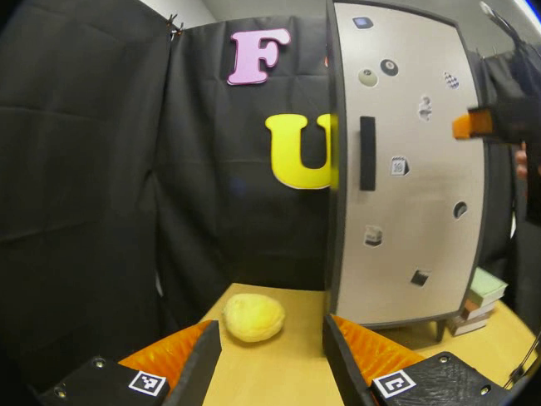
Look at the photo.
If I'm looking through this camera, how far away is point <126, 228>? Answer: roughly 39.9in
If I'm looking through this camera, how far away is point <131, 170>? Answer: roughly 40.6in
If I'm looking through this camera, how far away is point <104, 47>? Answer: roughly 29.9in
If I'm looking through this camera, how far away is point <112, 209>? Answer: roughly 37.2in
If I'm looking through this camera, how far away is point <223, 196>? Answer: roughly 41.4in
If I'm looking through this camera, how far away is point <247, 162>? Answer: roughly 39.6in
